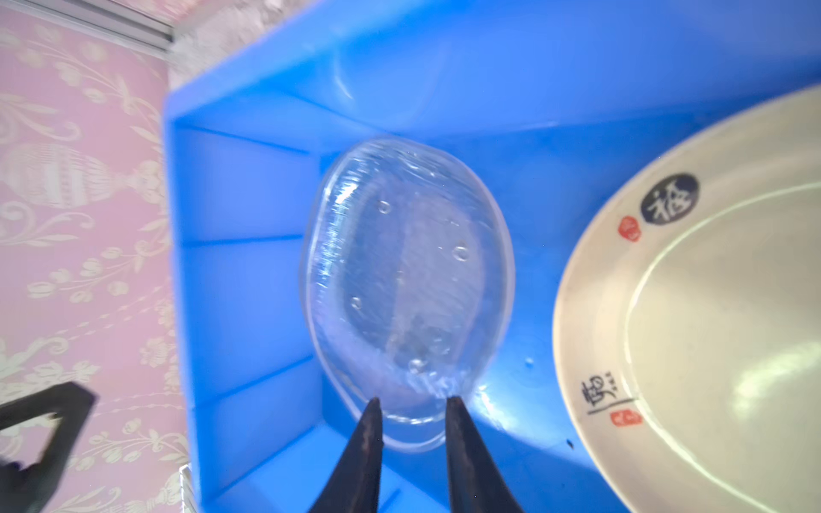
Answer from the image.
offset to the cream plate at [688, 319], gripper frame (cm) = right 10, then up 2, then forward 2
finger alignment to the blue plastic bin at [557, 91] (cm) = right 5, then up 9
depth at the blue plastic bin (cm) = 10
